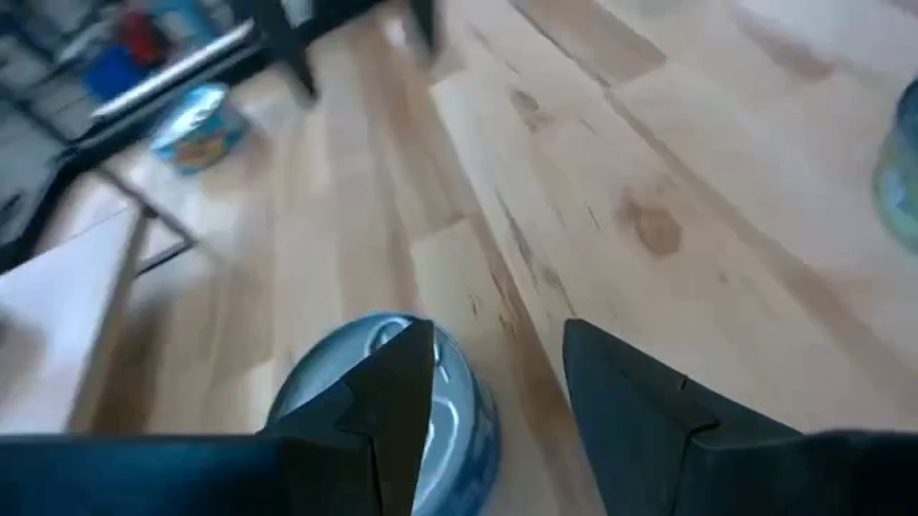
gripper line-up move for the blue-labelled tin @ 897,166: 0.130 m to the right and 0.034 m up
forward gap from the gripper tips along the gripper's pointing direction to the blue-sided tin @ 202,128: 0.308 m
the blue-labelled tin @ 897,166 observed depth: 0.148 m
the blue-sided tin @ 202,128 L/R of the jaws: left
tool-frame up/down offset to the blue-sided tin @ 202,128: 0.029 m up
